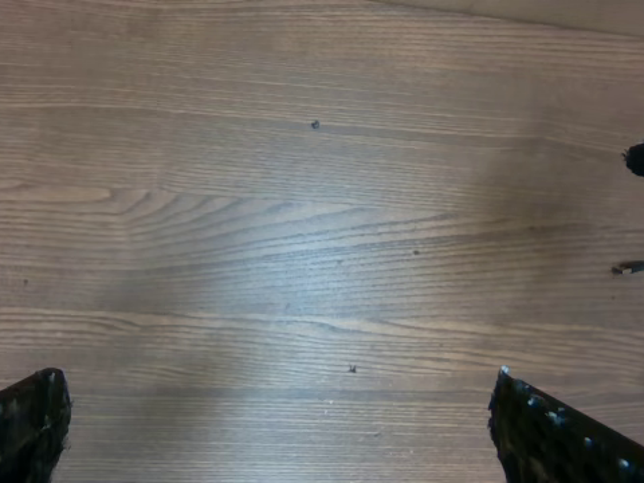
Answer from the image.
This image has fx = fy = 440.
Which would the camera see as farther away: point (368, 420) or point (446, 112)?
Point (446, 112)

For this image, is the camera closer to point (176, 62) or not, when compared with point (464, 89)? Answer yes or no.
Yes

Is point (522, 332) at less than 100 cm from the camera? Answer yes or no.
Yes

From the camera, how far is point (392, 344)?
Around 46.6 cm

Let me know the depth of point (282, 431).
Around 42.7 cm

